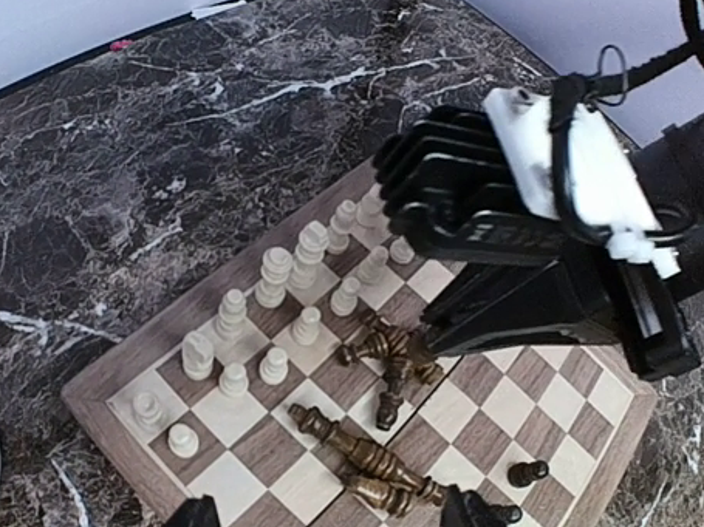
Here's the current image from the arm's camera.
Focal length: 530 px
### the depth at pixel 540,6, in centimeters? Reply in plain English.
From the viewpoint of this photo, pixel 540,6 is 60.9 centimeters away.

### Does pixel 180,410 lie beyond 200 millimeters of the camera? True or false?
true

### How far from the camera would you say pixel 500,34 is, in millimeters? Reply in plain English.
Pixel 500,34 sits 586 millimeters from the camera.

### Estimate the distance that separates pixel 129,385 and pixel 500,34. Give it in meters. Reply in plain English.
The actual distance between pixel 129,385 and pixel 500,34 is close to 0.558 meters.

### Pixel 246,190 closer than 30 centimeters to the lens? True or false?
false

